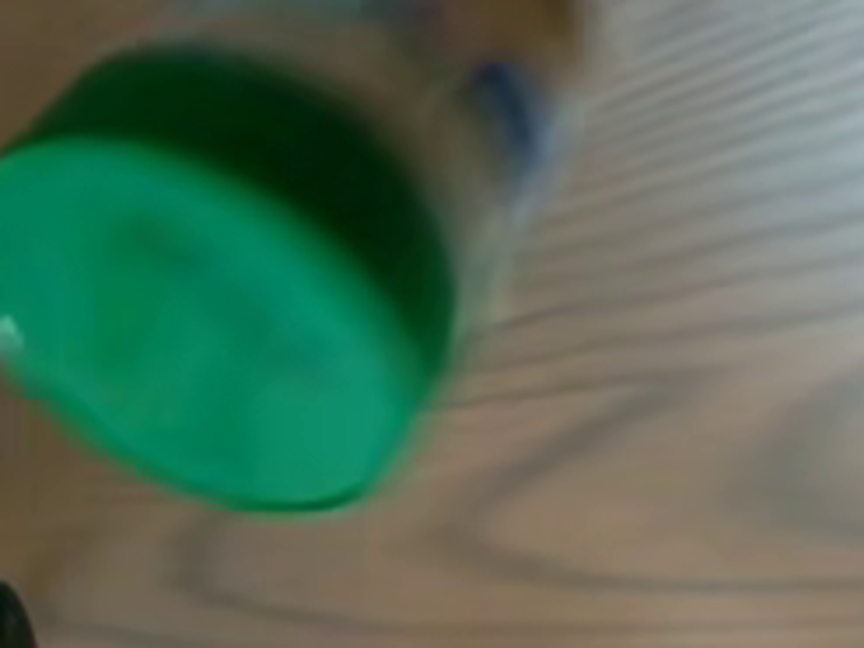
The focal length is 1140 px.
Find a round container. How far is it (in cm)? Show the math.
Position in the image: (229, 239)
Endpoints: (147, 43), (450, 363)
Apparent span = √((450 - 147)² + (363 - 43)²) = 441 px
True span ≈ 5.5 cm
Distance = focal length · true span / apparent span = 1140 · 5.5 / 441 = 14.2 cm
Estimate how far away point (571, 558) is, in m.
0.299
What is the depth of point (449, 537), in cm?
30.9
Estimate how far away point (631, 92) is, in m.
0.204
